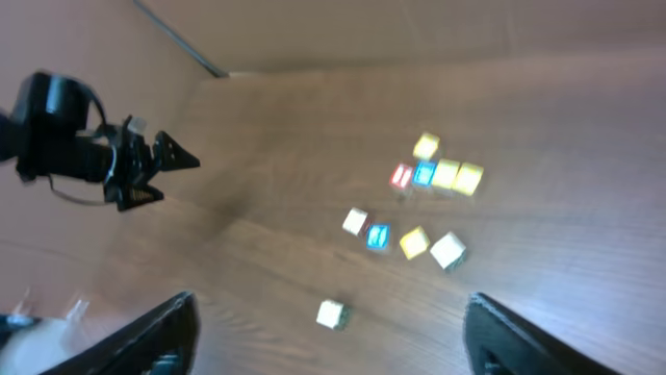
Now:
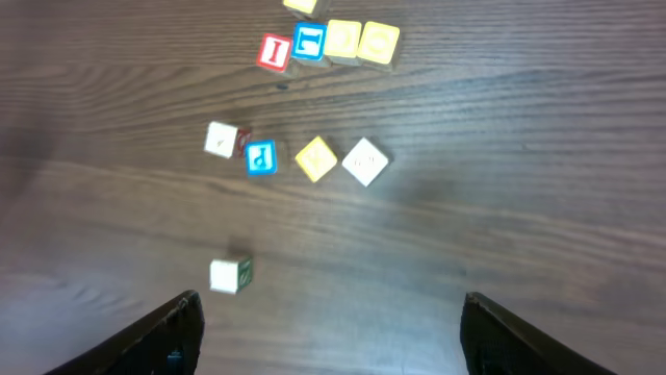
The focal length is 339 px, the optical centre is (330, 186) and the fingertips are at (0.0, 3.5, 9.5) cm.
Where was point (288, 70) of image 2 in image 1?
[407, 191]
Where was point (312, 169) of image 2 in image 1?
[409, 250]
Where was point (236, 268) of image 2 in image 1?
[340, 309]
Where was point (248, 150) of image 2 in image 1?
[370, 230]
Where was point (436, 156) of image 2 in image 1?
[500, 261]
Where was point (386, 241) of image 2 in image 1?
[452, 318]
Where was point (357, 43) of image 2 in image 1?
[454, 178]
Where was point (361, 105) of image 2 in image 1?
[450, 220]
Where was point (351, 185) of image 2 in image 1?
[433, 270]
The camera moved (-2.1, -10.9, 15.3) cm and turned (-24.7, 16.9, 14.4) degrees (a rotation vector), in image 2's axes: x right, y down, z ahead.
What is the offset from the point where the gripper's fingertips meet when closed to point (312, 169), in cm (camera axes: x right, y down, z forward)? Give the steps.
In image 1: (409, 250)
Lens distortion: small
Without the rotation = (409, 250) rotated by (24.7, -16.9, -14.4) degrees = (302, 93)
Parallax in y = 93 - 169 = -76 px
Pixels from centre = 93 - 186 = -93 px
Depth = (focal length · move down - pixels from centre · move ahead) / parallax = (339 · (-10.9) - (-93) · 15.3) / (-76) = (-3695.1 - (-1422.9)) / (-76) = -2272.2 / (-76) = 29.9 cm
Right of the camera = (x - centre x) · depth / focal length = (312 - 330) · 29.9 / 339 = -1.6 cm
Down from the camera = (y - centre y) · depth / focal length = (169 - 186) · 29.9 / 339 = -1.5 cm
Offset = (right, down, depth) - fingertips = (-1.6, -1.5, 29.9) - (0.0, 3.5, 9.5) = (-1.6, -5.0, 20.4) cm
If I closed now, would that point be between the fingertips? no
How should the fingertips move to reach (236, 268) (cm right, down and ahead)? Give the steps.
In image 1: (340, 309)
Lens distortion: small
Without the rotation = (340, 309) rotated by (24.7, -16.9, -14.4) degrees = (251, 166)
Parallax in y = 166 - 268 = -102 px
Pixels from centre = 166 - 186 = -20 px
Depth = (focal length · move down - pixels from centre · move ahead) / parallax = (339 · (-10.9) - (-20) · 15.3) / (-102) = (-3695.1 - (-306)) / (-102) = -3389.1 / (-102) = 33.2 cm
Right of the camera = (x - centre x) · depth / focal length = (236 - 330) · 33.2 / 339 = -9.2 cm
Down from the camera = (y - centre y) · depth / focal length = (268 - 186) · 33.2 / 339 = 8.0 cm
Offset = (right, down, depth) - fingertips = (-9.2, 8.0, 33.2) - (0.0, 3.5, 9.5) = (-9.2, 4.5, 23.7) cm
If I closed now, would that point be between the fingertips? no
